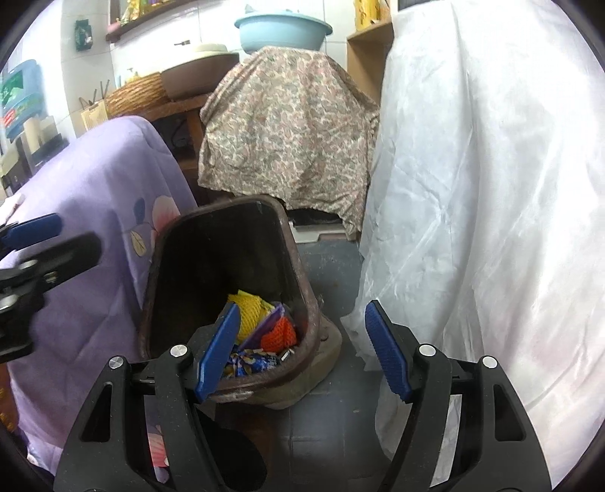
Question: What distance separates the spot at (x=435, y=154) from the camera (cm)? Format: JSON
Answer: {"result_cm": 28.6}

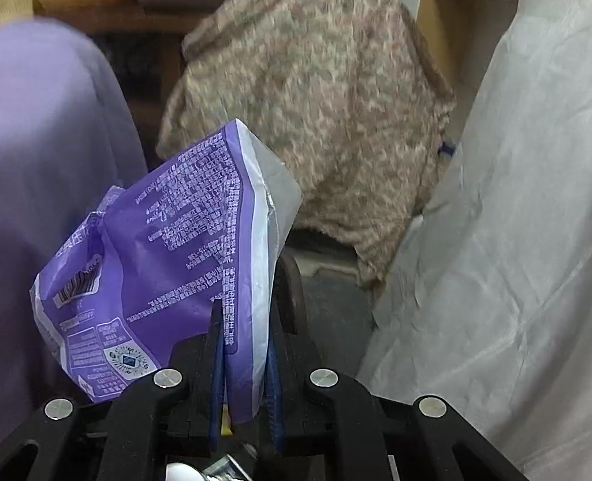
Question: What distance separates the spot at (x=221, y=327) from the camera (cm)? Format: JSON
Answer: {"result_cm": 10.2}

